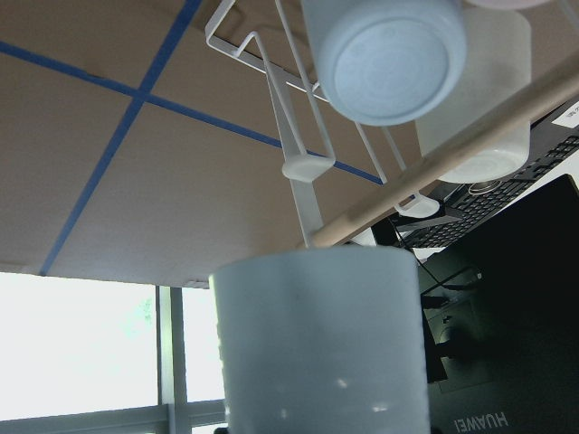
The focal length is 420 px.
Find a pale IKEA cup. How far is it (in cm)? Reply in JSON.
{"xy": [317, 343], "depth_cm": 11.2}
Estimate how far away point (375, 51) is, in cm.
16.0
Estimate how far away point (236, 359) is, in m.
0.123
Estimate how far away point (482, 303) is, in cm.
63.3
